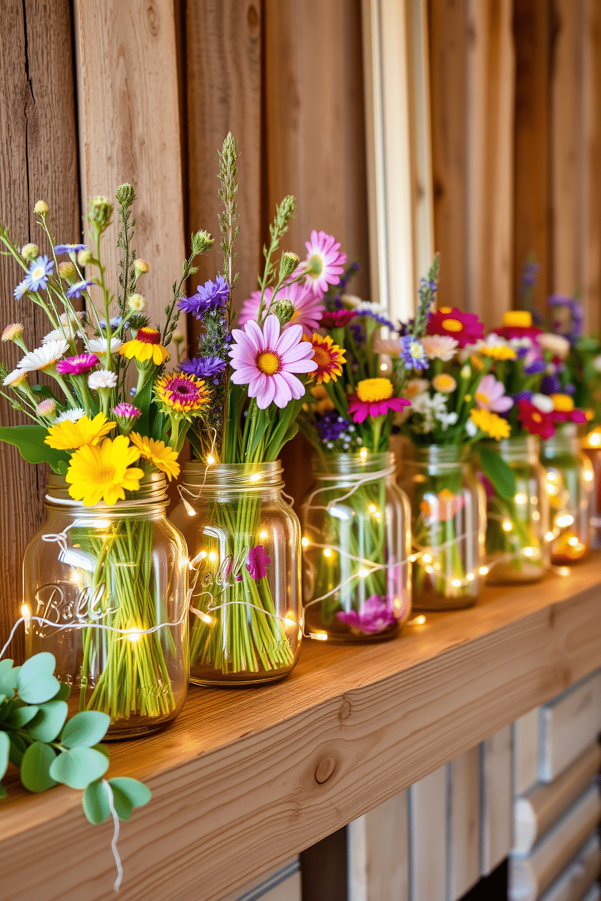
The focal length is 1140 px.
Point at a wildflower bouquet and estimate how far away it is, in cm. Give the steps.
Position in the image: (360, 466)
Edge pixels: (349, 636), (351, 269)
Apparent size = √((351 - 349)² + (636 - 269)²) = 367 px
Physical size ≈ 26.7 cm
Distance = focal length × physical size / apparent size = 1140 × 26.7 / 367 = 82.9 cm
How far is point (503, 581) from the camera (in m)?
1.04
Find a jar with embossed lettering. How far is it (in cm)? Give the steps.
Position in the image: (112, 605)
Edge pixels: (61, 476), (135, 734)
Apparent size = √((135 - 61)² + (734 - 476)²) = 268 px
Physical size ≈ 15.2 cm
Distance = focal length × physical size / apparent size = 1140 × 15.2 / 268 = 64.7 cm
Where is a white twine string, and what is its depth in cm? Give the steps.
Position in the image: (114, 835)
Edge pixels: (105, 779), (118, 890)
Apparent size = √((118 - 105)² + (890 - 779)²) = 112 px
Physical size ≈ 5.6 cm
Distance = focal length × physical size / apparent size = 1140 × 5.6 / 112 = 57.0 cm
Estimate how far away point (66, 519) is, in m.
0.65
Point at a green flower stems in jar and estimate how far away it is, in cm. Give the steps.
Position in the image: (129, 614)
Edge pixels: (120, 521), (131, 716)
Apparent size = √((131 - 120)² + (716 - 521)²) = 195 px
Physical size ≈ 11.0 cm
Distance = focal length × physical size / apparent size = 1140 × 11.0 / 195 = 64.3 cm
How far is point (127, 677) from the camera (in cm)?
64.2
